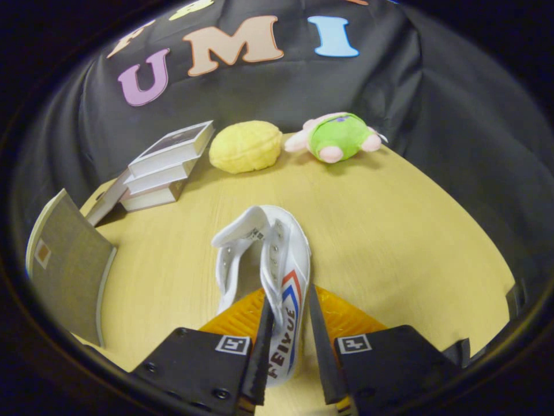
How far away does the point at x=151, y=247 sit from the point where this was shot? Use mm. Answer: 274 mm
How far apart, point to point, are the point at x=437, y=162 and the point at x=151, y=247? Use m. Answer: 0.995 m
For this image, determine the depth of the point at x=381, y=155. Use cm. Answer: 39.5 cm
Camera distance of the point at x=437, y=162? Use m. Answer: 0.571 m
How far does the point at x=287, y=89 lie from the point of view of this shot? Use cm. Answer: 60.8 cm
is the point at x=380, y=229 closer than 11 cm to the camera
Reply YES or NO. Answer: NO
